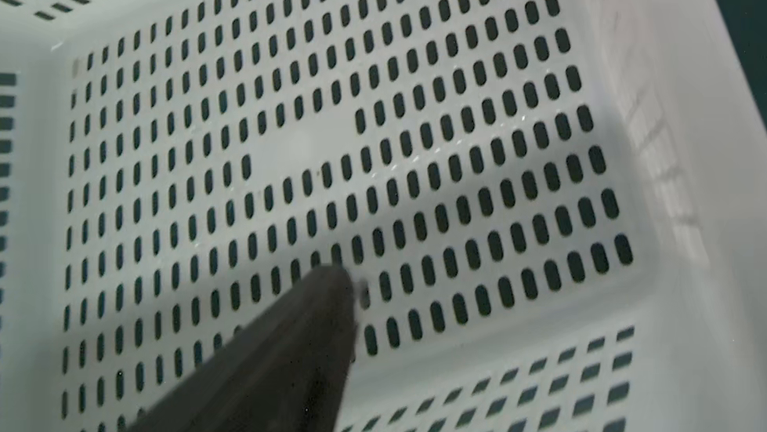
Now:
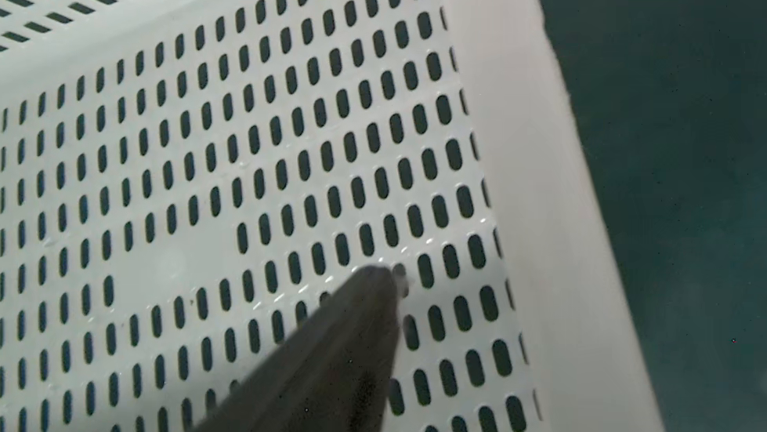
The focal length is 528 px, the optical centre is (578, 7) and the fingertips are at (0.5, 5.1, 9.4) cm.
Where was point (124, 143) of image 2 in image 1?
[257, 47]
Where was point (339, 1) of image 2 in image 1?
out of view
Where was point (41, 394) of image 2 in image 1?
[191, 251]
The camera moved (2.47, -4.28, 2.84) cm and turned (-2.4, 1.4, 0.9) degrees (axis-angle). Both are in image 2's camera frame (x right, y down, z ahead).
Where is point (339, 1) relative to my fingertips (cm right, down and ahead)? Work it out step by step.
Same point in image 1: out of view, so can't triangulate
Estimated depth ≈ 21.8 cm
Right of the camera = (x - centre x) * depth / focal length = (339 - 578) * 21.8 / 528 = -9.9 cm
Down from the camera = (y - centre y) * depth / focal length = (1 - 7) * 21.8 / 528 = -0.2 cm
Offset = (right, down, depth) - fingertips = (-9.9, -0.2, 21.8) - (0.5, 5.1, 9.4) = (-10.4, -5.3, 12.4) cm
Between the fingers? no
